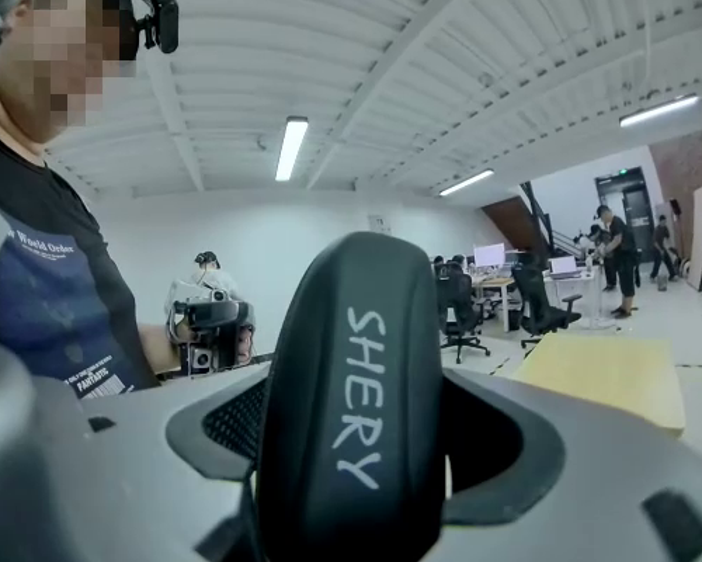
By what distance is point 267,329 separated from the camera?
3.048m

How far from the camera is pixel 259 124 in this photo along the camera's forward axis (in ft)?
6.091

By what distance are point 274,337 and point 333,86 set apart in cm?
325.2

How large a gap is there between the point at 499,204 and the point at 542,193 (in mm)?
1574

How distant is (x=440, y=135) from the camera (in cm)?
247.7

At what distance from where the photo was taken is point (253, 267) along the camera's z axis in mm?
2954

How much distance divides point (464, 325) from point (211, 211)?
144.32 inches

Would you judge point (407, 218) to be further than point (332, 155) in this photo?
Yes

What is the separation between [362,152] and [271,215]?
1.680 metres

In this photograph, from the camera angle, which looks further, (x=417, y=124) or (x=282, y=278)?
(x=282, y=278)

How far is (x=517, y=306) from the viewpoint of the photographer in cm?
274.5

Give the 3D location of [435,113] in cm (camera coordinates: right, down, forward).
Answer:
(100.3, -197.4, 199.4)

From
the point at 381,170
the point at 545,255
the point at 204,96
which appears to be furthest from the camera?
the point at 545,255

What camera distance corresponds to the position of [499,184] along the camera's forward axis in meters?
3.773

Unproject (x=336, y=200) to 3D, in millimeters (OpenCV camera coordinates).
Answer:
(-257, -1396, 3519)

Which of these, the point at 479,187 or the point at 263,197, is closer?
the point at 263,197

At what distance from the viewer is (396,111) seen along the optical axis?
1962mm

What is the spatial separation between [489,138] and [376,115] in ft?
6.173

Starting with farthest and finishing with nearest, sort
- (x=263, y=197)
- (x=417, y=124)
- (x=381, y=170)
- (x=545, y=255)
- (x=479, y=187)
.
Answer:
1. (x=545, y=255)
2. (x=479, y=187)
3. (x=381, y=170)
4. (x=263, y=197)
5. (x=417, y=124)

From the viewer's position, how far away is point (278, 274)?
121.85 inches

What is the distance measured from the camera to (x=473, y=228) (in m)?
5.012

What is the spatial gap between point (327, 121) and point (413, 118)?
102.9 centimetres

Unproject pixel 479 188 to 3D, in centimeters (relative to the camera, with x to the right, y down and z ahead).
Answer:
(289.6, -205.2, 410.4)
